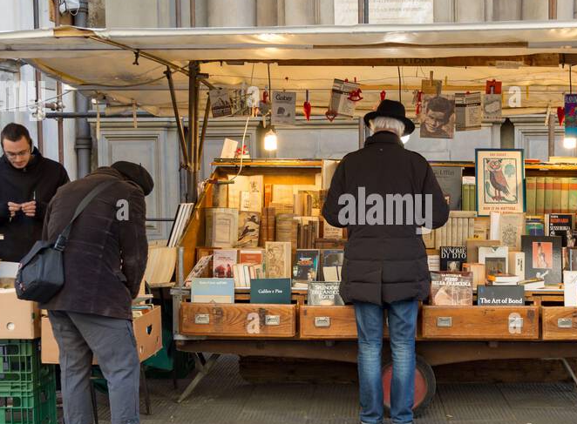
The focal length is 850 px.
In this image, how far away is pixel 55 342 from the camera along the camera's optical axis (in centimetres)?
538

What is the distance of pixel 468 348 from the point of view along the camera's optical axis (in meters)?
5.61

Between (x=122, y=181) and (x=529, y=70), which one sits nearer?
(x=122, y=181)

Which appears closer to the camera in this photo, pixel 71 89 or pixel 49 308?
pixel 49 308

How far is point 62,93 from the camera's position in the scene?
8.20 metres

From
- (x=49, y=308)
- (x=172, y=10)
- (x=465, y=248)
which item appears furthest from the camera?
(x=172, y=10)

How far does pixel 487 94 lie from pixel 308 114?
4.88 feet

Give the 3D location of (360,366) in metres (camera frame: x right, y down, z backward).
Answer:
(0.46, 0.99, -5.36)

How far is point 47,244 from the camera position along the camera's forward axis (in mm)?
4797

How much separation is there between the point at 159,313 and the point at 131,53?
1790 millimetres

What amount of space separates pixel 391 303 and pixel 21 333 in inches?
88.9

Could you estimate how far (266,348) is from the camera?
5775mm

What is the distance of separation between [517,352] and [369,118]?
1.84 m

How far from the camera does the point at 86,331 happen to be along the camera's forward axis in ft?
15.8

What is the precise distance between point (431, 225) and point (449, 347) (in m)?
0.93

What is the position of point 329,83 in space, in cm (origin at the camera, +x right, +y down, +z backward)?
(34, -107, -712)

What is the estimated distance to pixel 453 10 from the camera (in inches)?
416

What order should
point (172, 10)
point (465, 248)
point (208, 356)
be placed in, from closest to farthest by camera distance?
point (465, 248) < point (208, 356) < point (172, 10)

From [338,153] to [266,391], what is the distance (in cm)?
475

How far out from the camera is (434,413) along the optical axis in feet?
19.2

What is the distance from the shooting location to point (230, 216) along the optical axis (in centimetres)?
640

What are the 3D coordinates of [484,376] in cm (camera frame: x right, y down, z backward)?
(152, 128, -644)

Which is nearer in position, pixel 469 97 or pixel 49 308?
pixel 49 308
